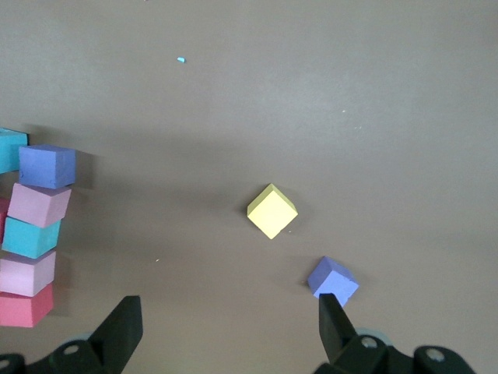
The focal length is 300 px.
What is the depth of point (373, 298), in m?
0.596
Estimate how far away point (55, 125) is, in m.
0.526
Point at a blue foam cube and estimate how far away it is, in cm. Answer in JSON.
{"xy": [329, 278], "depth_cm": 52.2}
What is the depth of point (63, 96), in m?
0.515
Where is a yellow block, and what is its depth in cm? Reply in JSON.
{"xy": [272, 210], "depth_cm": 49.5}
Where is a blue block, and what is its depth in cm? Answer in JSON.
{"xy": [47, 165], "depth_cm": 48.2}
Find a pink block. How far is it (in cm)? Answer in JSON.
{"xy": [40, 206], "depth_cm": 49.6}
